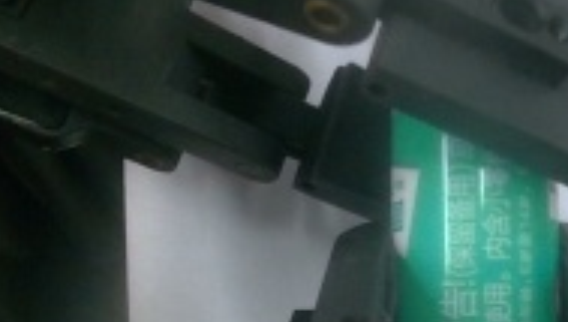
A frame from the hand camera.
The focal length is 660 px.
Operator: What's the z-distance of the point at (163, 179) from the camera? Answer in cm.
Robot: 16
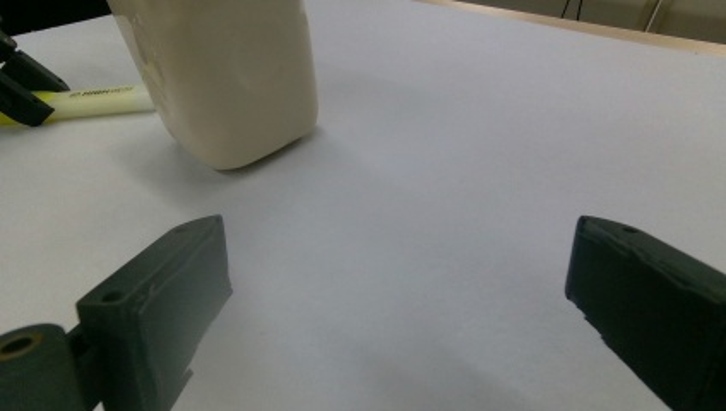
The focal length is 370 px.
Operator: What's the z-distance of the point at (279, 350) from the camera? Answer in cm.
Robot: 14
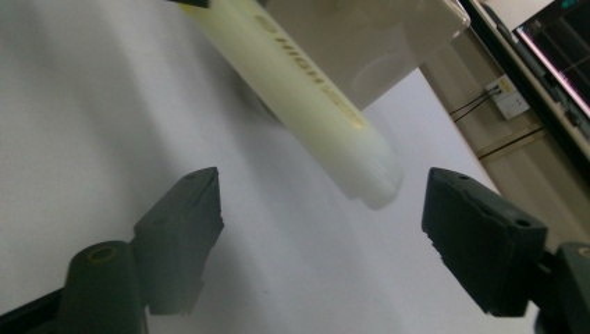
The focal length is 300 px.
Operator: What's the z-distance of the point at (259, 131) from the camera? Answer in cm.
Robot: 18
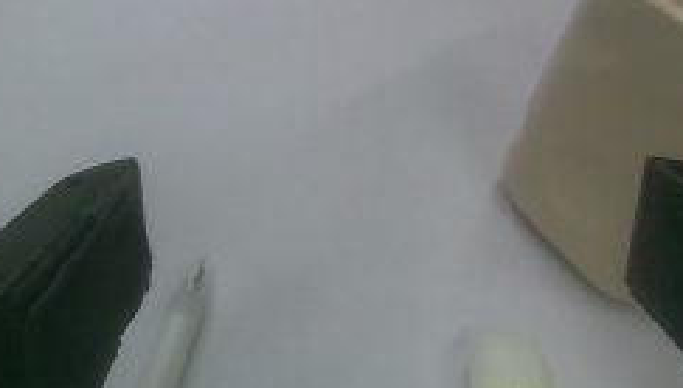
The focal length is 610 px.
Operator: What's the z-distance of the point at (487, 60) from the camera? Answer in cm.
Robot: 32
